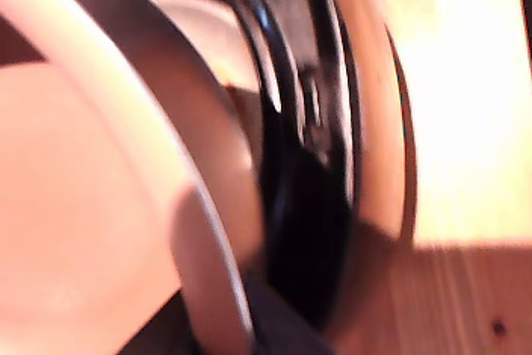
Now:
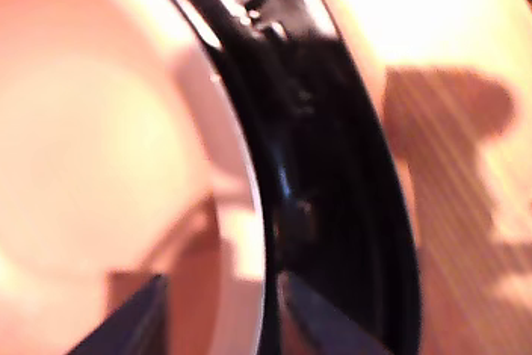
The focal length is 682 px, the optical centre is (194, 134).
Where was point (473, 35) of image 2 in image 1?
[495, 174]
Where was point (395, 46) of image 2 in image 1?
[431, 158]
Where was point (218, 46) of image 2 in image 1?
[278, 90]
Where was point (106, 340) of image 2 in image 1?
on the gripper
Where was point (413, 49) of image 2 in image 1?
[444, 166]
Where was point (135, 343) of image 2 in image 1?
on the gripper
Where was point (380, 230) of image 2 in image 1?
[331, 242]
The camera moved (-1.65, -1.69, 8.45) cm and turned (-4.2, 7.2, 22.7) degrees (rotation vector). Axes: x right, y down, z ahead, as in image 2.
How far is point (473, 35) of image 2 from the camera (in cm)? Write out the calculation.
In image 1: (495, 174)
Lens distortion: small
With the camera's turn undone = (495, 174) rotated by (4.2, -7.2, -22.7) degrees = (384, 26)
Disparity in x = 384 - 473 = -89 px
Pixels from centre = 384 - 194 = 190 px
Depth = (focal length × move right - pixels from centre × move ahead) / disparity = (682 × (-1.65) - 190 × 8.45) / (-89) = (-1125.3 - 1605.5) / (-89) = -2730.8 / (-89) = 30.7 cm
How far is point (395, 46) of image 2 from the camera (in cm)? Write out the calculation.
In image 1: (431, 158)
Lens distortion: small
With the camera's turn undone = (431, 158) rotated by (4.2, -7.2, -22.7) degrees = (323, 35)
Disparity in x = 323 - 395 = -72 px
Pixels from centre = 323 - 194 = 129 px
Depth = (focal length × move right - pixels from centre × move ahead) / disparity = (682 × (-1.65) - 129 × 8.45) / (-72) = (-1125.3 - 1090.05) / (-72) = -2215.35 / (-72) = 30.8 cm
